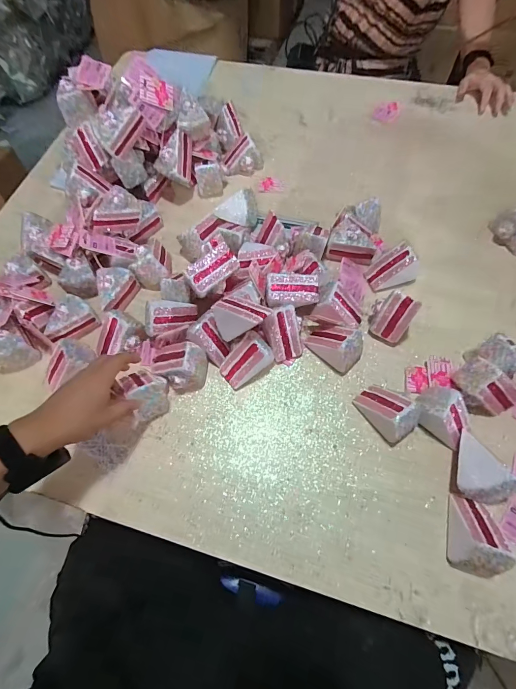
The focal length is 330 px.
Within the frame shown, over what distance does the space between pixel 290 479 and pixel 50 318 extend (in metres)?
0.477

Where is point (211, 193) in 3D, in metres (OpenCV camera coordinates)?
(-0.104, -0.330, 0.745)

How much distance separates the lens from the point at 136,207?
0.619 metres

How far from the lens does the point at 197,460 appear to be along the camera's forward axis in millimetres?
508

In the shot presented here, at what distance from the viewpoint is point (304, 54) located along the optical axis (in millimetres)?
1160

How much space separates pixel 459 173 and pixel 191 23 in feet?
5.865

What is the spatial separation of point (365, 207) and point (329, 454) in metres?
0.470

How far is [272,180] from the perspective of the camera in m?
0.770

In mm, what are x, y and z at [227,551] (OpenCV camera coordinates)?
(-44, 291, 452)

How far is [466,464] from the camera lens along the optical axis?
469 mm

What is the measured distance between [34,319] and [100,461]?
10.13 inches

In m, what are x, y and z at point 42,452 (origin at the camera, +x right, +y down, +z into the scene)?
(-0.247, 0.124, 0.366)

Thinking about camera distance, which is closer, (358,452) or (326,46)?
(358,452)

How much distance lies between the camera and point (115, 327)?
556 mm

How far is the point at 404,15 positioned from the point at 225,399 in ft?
3.654

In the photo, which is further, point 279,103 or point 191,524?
point 279,103

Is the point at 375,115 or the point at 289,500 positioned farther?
the point at 375,115

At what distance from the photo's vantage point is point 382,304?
570 mm

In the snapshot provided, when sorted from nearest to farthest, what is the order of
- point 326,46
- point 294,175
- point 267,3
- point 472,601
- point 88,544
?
point 472,601, point 88,544, point 294,175, point 326,46, point 267,3

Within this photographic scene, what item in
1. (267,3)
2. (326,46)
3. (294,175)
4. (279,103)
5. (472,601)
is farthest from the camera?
(267,3)

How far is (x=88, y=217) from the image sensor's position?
1.925 feet

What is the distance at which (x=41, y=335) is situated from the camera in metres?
0.549

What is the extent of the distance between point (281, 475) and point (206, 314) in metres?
0.283
